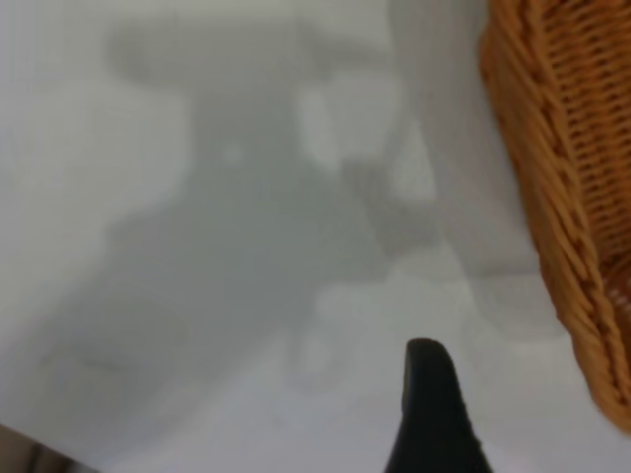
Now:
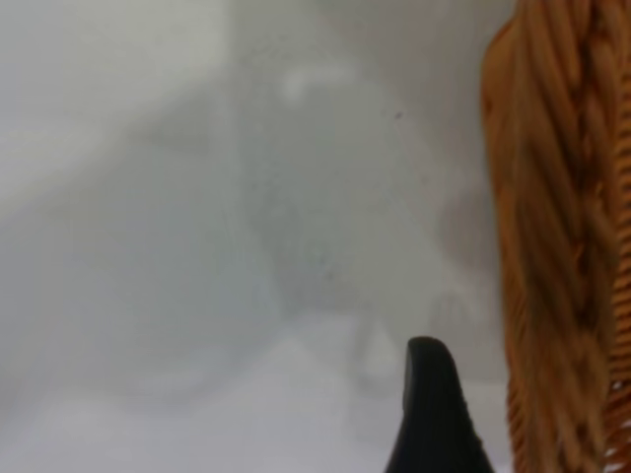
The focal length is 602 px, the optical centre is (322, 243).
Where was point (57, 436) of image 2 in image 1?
[239, 313]
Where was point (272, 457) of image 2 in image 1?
[366, 318]
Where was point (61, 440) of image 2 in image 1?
[242, 316]
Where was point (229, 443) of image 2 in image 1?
[338, 311]
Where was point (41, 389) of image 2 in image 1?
[228, 284]
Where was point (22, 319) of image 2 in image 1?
[214, 242]
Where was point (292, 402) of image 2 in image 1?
[372, 280]
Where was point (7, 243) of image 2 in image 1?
[202, 198]
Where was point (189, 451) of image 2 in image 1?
[315, 318]
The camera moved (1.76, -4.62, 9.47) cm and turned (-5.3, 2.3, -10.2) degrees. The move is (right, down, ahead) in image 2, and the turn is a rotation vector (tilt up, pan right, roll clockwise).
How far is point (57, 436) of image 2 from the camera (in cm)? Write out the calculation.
Same point in image 1: (239, 313)
Lens distortion: small
Corrected for the turn = (239, 313) rotated by (5.3, -2.3, 10.2) degrees = (209, 240)
Parallax in y = 240 - 436 = -196 px
Pixels from centre = 240 - 243 = -3 px
Depth = (focal length × move down - pixels from centre × move ahead) / parallax = (602 × (-4.62) - (-3) × 9.47) / (-196) = (-2781.24 - (-28.41)) / (-196) = -2752.83 / (-196) = 14.0 cm
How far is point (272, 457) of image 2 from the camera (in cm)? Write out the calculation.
Same point in image 1: (366, 318)
Lens distortion: small
Corrected for the turn = (366, 318) rotated by (5.3, -2.3, 10.2) degrees = (333, 267)
Parallax in y = 267 - 457 = -190 px
Pixels from centre = 267 - 243 = 24 px
Depth = (focal length × move down - pixels from centre × move ahead) / parallax = (602 × (-4.62) - 24 × 9.47) / (-190) = (-2781.24 - 227.28) / (-190) = -3008.52 / (-190) = 15.8 cm
